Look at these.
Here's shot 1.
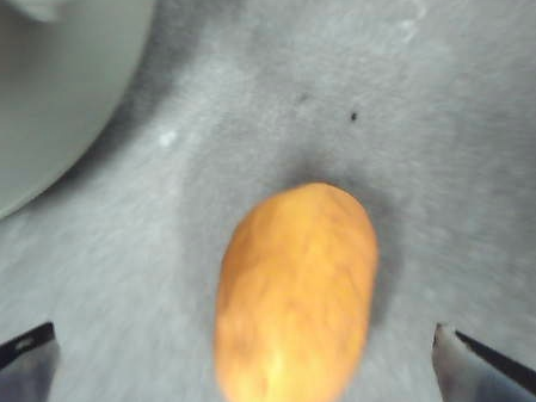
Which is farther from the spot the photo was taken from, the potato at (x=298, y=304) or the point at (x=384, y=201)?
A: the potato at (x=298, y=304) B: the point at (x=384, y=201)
B
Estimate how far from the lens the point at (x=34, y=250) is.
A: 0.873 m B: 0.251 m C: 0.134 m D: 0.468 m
B
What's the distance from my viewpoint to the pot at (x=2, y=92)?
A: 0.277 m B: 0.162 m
B
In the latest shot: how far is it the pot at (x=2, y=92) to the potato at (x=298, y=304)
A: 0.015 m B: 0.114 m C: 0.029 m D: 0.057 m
B
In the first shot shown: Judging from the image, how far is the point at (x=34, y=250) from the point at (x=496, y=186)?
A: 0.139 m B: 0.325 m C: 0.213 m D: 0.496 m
C
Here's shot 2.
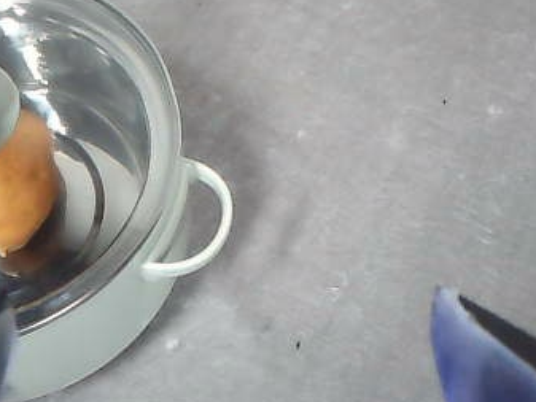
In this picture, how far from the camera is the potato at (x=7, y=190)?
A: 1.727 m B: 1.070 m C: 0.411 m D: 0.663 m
C
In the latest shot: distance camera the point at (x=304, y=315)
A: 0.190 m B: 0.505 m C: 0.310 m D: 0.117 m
B
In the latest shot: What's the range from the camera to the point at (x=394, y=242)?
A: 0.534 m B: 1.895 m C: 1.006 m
A
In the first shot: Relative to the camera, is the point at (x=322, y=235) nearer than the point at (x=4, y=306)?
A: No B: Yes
B
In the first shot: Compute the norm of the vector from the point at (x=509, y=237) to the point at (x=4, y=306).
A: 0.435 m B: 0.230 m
B
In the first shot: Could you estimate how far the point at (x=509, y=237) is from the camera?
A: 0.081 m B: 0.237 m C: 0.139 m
B
